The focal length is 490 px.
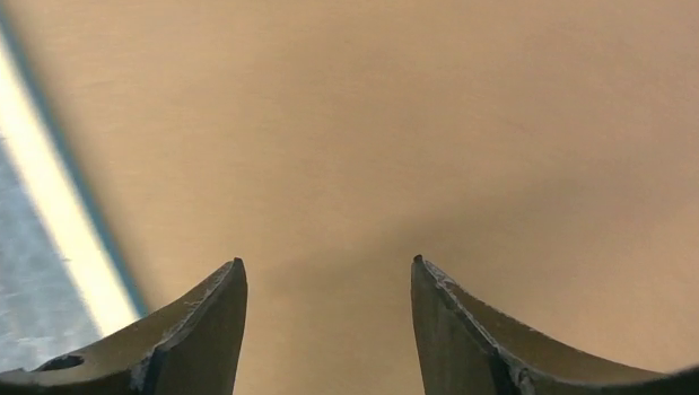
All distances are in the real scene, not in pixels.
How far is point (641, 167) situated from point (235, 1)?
0.191m

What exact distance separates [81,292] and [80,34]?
105 mm

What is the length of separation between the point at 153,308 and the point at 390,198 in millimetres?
109

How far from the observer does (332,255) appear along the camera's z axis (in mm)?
206

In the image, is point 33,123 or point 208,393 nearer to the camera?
point 208,393

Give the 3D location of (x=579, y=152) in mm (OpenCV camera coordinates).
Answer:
(102, -20, 219)

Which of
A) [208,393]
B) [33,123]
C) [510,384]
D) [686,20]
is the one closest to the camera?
[510,384]

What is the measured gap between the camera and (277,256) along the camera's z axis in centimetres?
20.3

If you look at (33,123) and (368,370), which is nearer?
(33,123)

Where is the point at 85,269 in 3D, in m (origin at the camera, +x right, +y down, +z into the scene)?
(-0.103, 0.028, 0.184)

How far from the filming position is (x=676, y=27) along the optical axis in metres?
0.222

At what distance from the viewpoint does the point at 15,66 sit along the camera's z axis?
0.176 m

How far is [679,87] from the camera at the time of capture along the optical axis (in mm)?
225

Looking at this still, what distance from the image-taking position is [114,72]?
186 millimetres

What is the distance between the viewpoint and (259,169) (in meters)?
0.198

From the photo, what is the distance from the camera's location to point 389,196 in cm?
20.7

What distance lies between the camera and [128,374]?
65 millimetres

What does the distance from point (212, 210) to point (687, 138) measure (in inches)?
8.44

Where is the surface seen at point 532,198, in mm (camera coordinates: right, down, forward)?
(80, 0, 218)

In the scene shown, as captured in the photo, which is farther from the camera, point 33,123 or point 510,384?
point 33,123

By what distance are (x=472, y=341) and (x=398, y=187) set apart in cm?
12.5

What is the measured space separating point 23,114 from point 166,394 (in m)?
0.149

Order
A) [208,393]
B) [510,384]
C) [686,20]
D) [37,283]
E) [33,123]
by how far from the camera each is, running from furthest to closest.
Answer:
[686,20], [37,283], [33,123], [208,393], [510,384]
